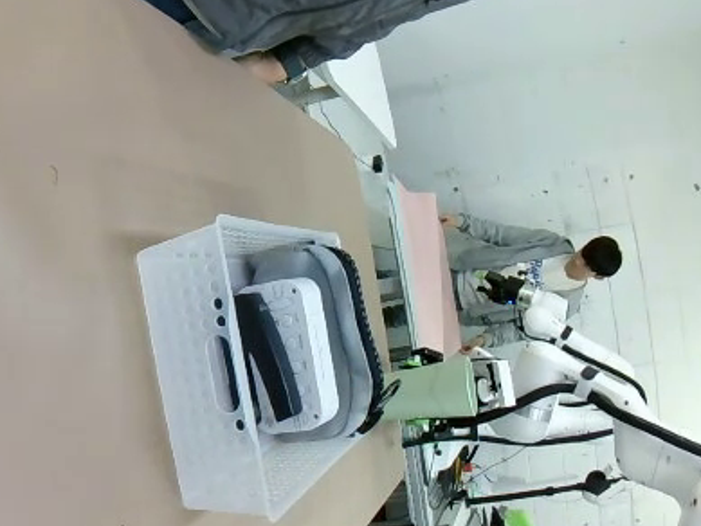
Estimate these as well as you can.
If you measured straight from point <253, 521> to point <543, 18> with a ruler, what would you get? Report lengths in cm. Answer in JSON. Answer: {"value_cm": 322.6}
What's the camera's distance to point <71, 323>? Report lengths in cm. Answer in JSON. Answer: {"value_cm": 37.4}
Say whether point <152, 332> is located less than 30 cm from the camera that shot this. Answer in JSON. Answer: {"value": false}
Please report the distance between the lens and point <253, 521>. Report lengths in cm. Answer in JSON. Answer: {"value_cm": 55.5}
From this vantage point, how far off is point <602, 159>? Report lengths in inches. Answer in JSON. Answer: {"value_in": 136.4}
